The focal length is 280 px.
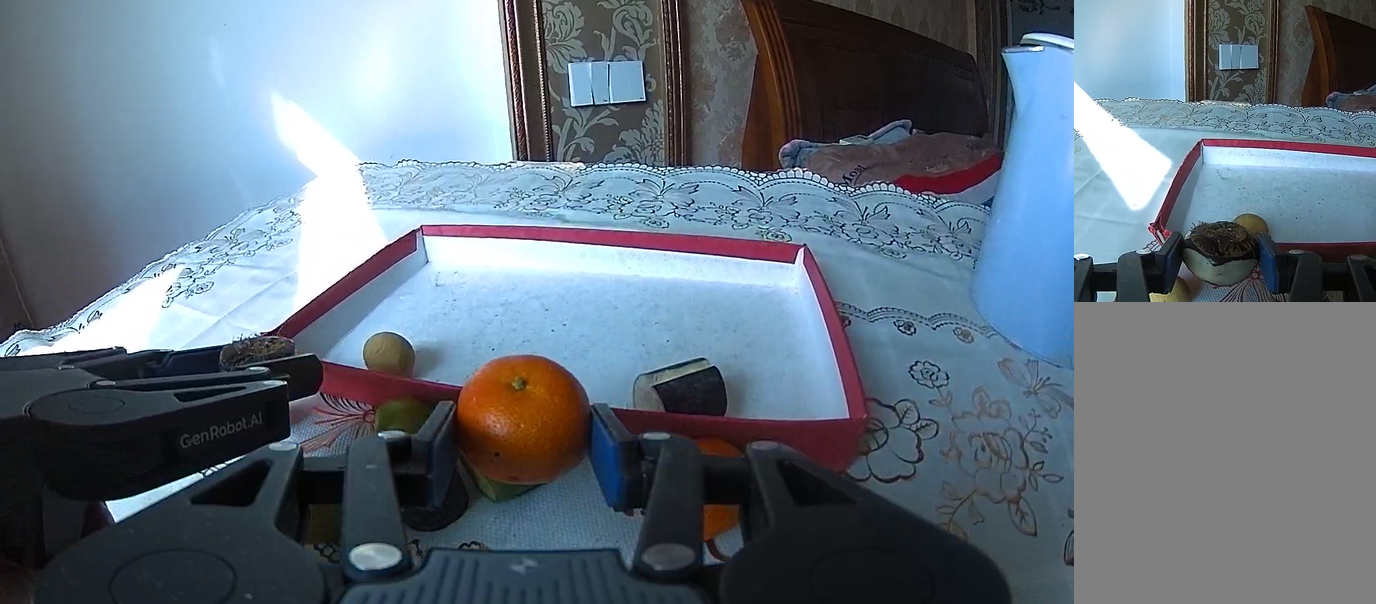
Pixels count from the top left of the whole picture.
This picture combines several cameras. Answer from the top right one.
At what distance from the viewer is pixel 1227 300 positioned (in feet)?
0.590

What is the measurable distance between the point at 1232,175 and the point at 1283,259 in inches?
9.72

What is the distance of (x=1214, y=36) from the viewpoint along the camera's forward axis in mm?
902

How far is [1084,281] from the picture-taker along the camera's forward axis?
72 mm

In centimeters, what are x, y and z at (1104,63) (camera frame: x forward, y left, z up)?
(78.8, 36.6, 27.4)

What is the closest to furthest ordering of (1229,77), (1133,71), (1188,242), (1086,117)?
(1188,242) → (1086,117) → (1133,71) → (1229,77)

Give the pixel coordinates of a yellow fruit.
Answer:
(1171, 297)

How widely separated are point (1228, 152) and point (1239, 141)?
0.067 feet

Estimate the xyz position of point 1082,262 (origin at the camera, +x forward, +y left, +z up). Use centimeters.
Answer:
(8.4, 4.9, -3.8)

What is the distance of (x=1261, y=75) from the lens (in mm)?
1080

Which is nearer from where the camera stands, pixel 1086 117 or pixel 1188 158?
pixel 1188 158

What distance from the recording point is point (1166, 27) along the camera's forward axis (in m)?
0.832

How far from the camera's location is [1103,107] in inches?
25.54

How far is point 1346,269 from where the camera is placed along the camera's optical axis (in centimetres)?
8.7

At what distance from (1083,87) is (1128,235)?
0.700 m

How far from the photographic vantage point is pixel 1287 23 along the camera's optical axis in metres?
1.136

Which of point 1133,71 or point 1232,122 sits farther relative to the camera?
point 1133,71

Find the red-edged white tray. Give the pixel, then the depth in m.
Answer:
(1299,145), 0.365 m

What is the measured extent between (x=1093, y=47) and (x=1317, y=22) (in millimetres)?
951
